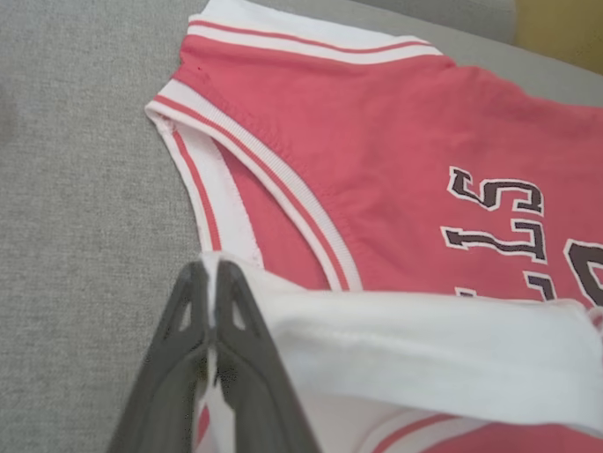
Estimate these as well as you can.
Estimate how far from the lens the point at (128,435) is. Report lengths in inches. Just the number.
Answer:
2.2
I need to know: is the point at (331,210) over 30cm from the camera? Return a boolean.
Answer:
false
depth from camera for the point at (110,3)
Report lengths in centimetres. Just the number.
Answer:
22.2
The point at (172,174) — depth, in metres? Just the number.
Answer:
0.174
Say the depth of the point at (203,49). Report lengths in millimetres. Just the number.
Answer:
214
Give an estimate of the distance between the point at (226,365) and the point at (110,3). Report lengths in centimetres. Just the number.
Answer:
22.7
